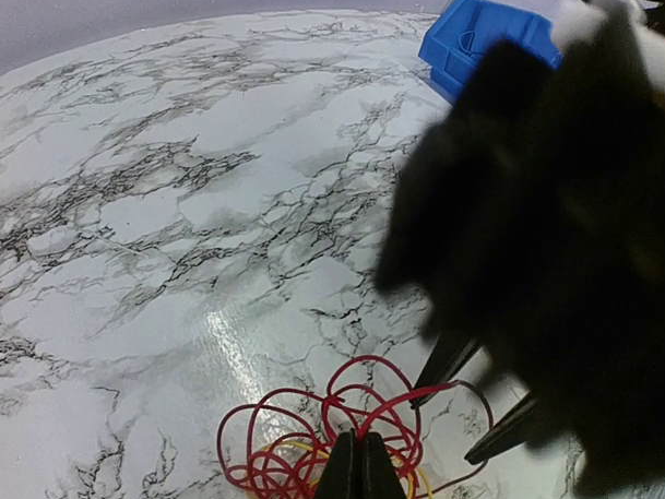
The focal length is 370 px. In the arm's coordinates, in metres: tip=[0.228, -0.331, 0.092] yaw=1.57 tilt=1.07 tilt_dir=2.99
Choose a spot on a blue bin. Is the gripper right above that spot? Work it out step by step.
Blue bin: at (454, 44)
Spot straight below the gripper: (318, 465)
Error right in the image ~ 0.136 m
Error up in the image ~ 0.424 m
Image right, in the arm's axes = (cos(yaw), sin(yaw)) = (cos(1.57), sin(1.57)) = (0.001, 1.000)
Image up, in the arm's axes = (-sin(yaw), cos(yaw)) = (-1.000, 0.001)
Move = error right * image right + error up * image up = 0.136 * (0.001, 1.000) + 0.424 * (-1.000, 0.001) = (-0.424, 0.136) m
Goal = tip + move = (0.228, -0.331) + (-0.424, 0.136) = (-0.196, -0.195) m
Distance to move = sqrt((-0.424)**2 + 0.136**2) = 0.445 m
Lined up (within 0.02 m)? 0.445 >= 0.02, so no
